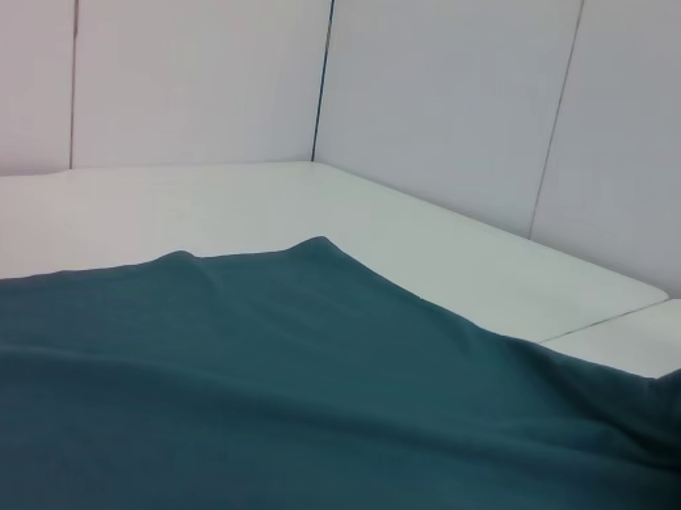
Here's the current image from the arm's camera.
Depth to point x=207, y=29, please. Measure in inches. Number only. 40.6
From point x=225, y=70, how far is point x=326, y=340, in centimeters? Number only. 58.3
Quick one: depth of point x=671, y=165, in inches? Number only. 33.4
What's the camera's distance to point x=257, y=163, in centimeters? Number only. 115.6
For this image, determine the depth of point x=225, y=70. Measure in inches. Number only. 42.1
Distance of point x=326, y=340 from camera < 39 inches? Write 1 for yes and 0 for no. 1
